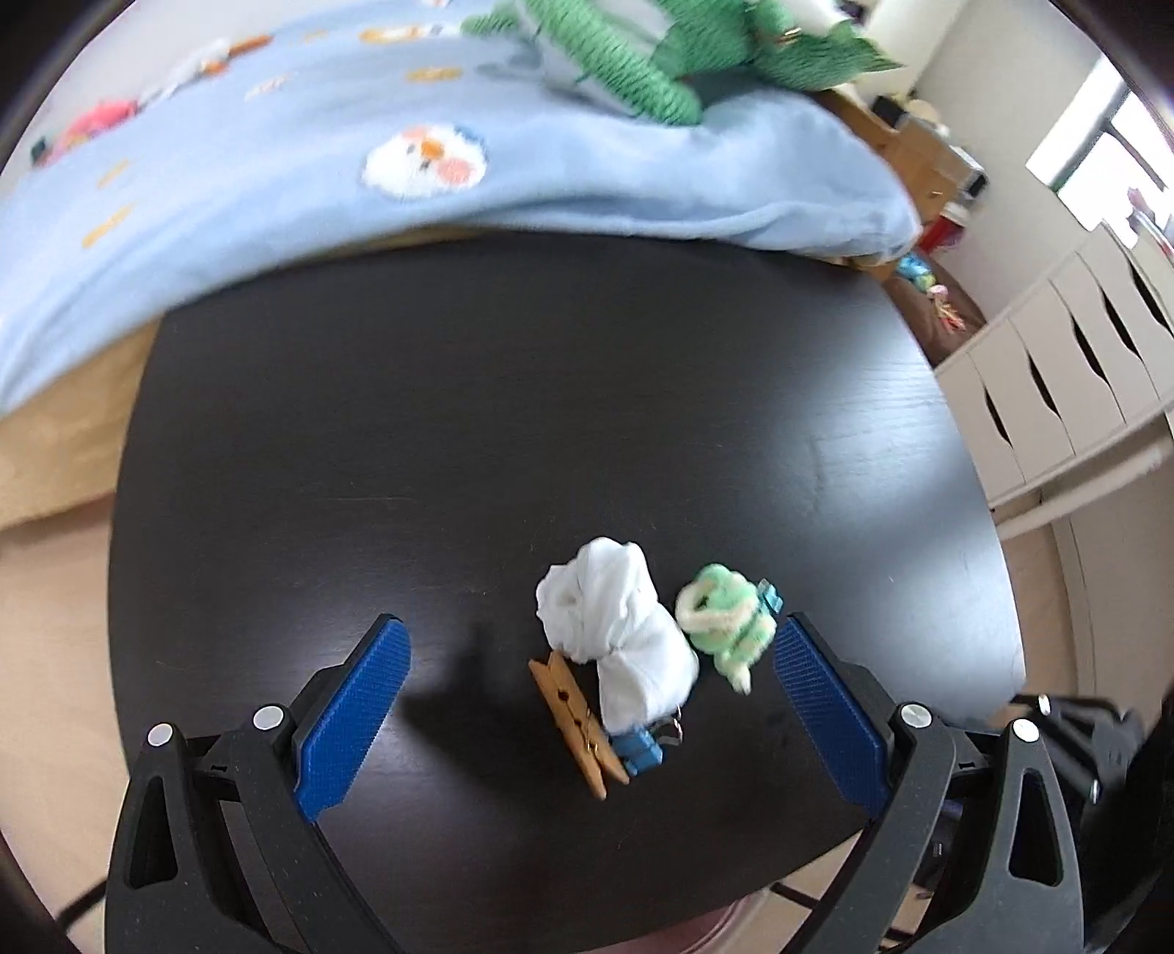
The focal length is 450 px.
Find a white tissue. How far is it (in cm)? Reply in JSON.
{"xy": [601, 610], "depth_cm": 14.8}
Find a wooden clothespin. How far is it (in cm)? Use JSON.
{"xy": [585, 737], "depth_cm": 15.1}
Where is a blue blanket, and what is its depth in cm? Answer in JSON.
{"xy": [731, 177], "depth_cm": 26.3}
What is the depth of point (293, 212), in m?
0.195
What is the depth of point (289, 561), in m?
0.162
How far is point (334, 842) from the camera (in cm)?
12.3
